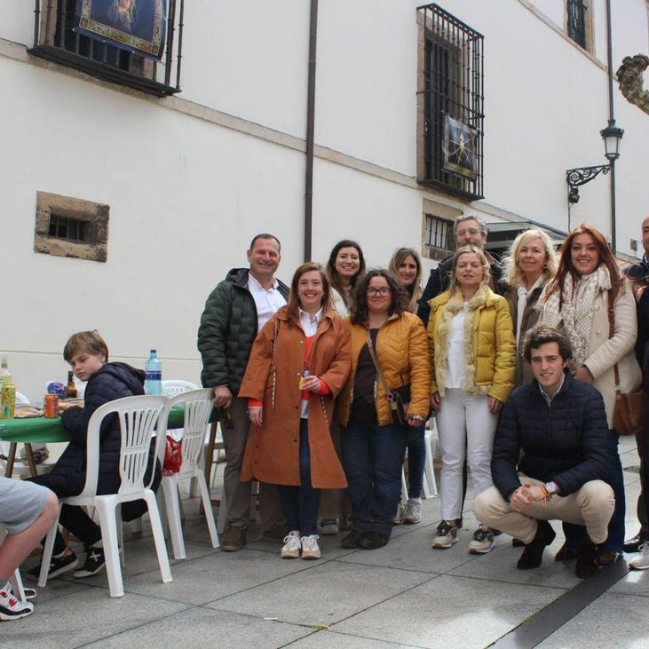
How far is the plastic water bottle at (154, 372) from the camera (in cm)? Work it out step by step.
Opposite edges: (152, 348), (153, 395)
Actual size ≈ 27.3 cm
Size in the image = √((153 - 152)² + (395 - 348)²) = 47 px
Focal length ≈ 840 px
Distance = focal length · actual size / size in the image = 840 · 27.3 / 47 = 487.9 cm
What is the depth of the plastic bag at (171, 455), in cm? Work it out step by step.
Opposite edges: (168, 434), (164, 475)
Actual size ≈ 22.6 cm
Size in the image = √((168 - 164)² + (475 - 434)²) = 41 px
Distance = focal length · actual size / size in the image = 840 · 22.6 / 41 = 463.0 cm
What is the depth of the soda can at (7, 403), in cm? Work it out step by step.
Opposite edges: (8, 384), (8, 418)
Actual size ≈ 17.6 cm
Size in the image = 418 - 384 = 34 px
Distance = focal length · actual size / size in the image = 840 · 17.6 / 34 = 434.8 cm
